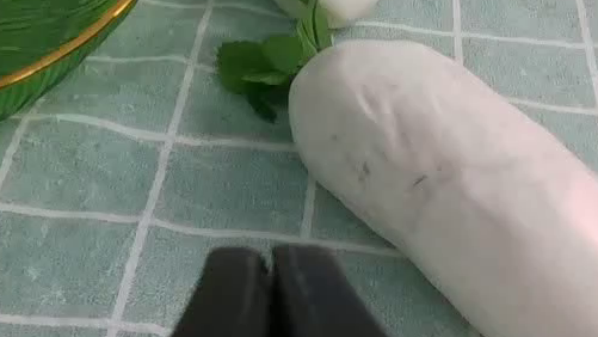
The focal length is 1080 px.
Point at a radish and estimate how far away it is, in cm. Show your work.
Pixel: (432, 157)
Edges: (391, 243), (516, 109)
Apparent size = sqrt((516 - 391)**2 + (243 - 109)**2) = 183 px
Physical size ~ 5.0 cm
Distance from the camera = focal length * physical size / apparent size = 1080 * 5.0 / 183 = 29.5 cm
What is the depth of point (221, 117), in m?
0.371
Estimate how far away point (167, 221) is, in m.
0.330
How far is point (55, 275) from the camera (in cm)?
31.1
